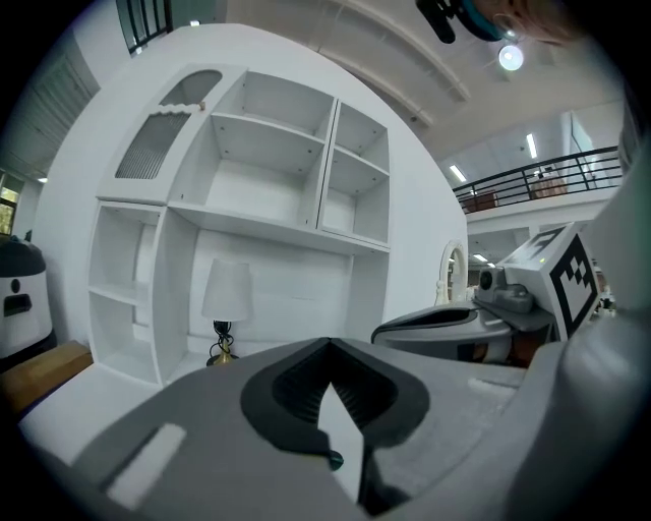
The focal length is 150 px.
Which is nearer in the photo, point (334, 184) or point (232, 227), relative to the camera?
point (232, 227)

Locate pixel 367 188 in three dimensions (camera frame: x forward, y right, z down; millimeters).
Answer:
(666, 192, -348)

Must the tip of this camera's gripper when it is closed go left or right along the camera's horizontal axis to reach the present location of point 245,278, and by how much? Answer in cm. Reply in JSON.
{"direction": "left", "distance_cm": 25.8}

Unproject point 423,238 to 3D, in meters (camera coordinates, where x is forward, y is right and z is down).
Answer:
(1.017, 0.715, -0.180)

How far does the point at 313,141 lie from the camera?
0.431 metres

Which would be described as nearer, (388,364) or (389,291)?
(388,364)

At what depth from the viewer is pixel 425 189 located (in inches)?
42.48

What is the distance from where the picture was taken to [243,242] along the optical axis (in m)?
0.560

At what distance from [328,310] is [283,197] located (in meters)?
0.546

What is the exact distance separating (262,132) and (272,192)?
9.59 inches

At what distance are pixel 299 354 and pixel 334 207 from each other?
2.321ft

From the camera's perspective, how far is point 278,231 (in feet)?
1.461

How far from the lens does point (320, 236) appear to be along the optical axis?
17.48 inches

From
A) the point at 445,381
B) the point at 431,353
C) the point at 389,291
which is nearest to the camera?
the point at 445,381

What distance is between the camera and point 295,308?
638 mm

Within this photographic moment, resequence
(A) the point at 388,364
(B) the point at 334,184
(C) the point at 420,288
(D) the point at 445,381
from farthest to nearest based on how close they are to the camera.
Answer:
1. (C) the point at 420,288
2. (B) the point at 334,184
3. (A) the point at 388,364
4. (D) the point at 445,381

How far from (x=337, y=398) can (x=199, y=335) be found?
0.557 m

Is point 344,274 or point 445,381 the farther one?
point 344,274

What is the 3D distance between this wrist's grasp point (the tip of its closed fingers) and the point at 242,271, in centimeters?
41.3

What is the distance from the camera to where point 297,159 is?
523mm

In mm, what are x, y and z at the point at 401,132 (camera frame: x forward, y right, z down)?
(1015, 645, -1130)

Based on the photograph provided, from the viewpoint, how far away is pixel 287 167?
0.576m

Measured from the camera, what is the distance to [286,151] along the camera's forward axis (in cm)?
48.1

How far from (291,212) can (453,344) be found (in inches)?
26.00

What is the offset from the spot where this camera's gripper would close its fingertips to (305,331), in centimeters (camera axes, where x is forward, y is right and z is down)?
(54.1, -10.2, 25.3)

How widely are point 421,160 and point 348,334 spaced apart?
60.54 inches

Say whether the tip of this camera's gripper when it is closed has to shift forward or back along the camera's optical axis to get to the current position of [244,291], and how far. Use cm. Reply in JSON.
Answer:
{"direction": "forward", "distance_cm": 31.9}
